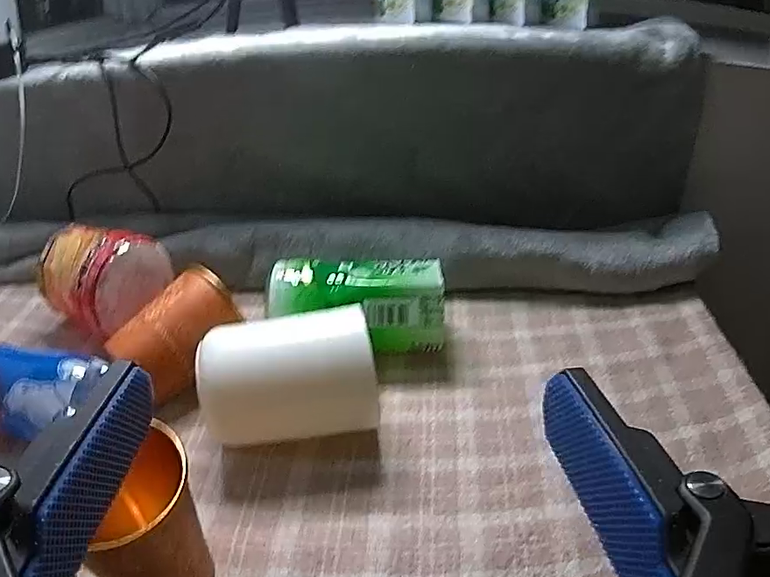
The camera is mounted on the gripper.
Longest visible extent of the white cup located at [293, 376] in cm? about 9.6 centimetres
